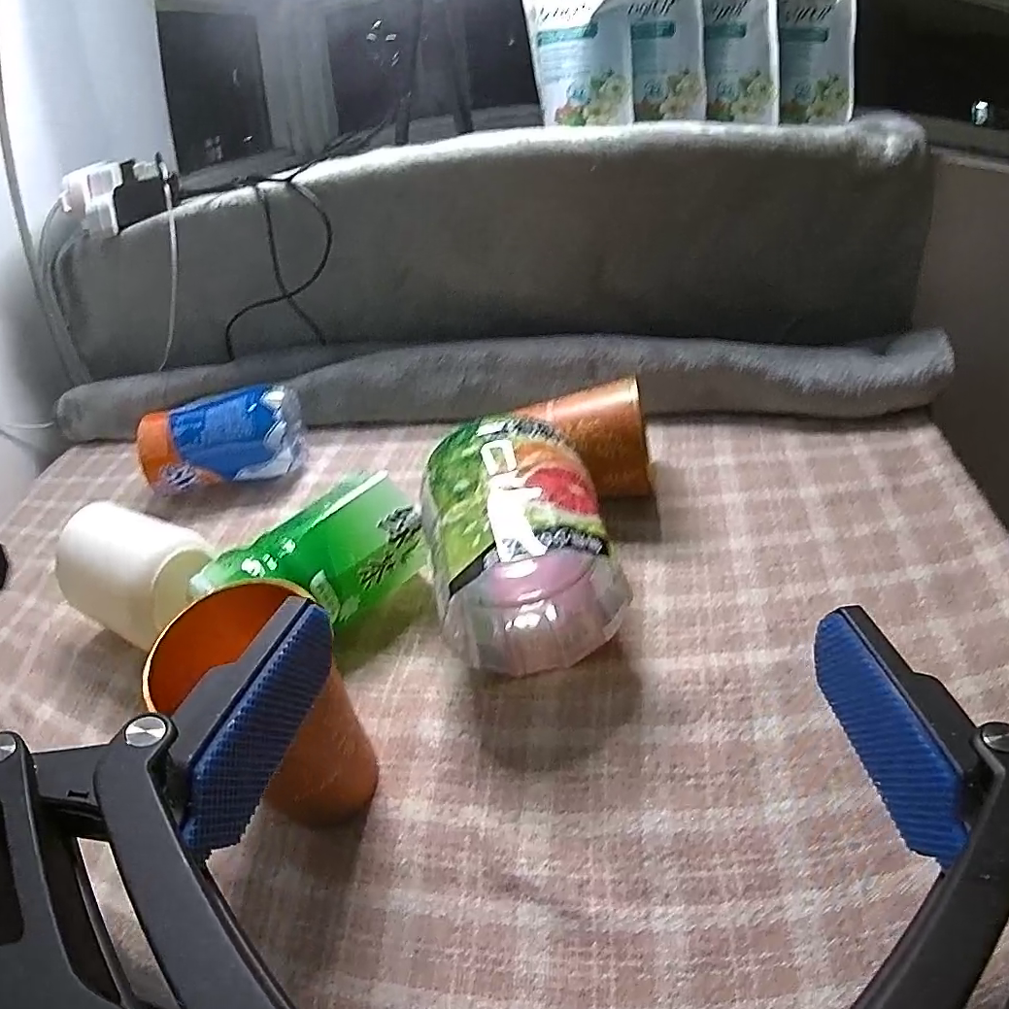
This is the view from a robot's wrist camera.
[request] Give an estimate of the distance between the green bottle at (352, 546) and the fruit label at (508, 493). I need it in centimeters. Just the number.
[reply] 8.7
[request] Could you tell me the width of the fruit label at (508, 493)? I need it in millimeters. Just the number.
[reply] 76
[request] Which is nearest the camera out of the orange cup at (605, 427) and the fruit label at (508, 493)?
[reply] fruit label
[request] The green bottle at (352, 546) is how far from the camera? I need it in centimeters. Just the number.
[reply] 26.8
